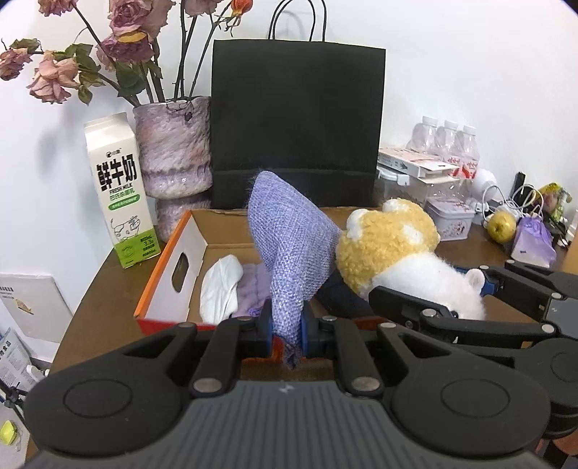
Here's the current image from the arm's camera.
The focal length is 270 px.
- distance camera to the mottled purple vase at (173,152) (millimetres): 341
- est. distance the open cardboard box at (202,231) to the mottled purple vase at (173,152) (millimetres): 134
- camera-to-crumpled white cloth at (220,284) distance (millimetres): 293
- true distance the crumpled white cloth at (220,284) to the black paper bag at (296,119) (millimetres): 248
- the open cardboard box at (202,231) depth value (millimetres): 413
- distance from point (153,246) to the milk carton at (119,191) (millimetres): 111
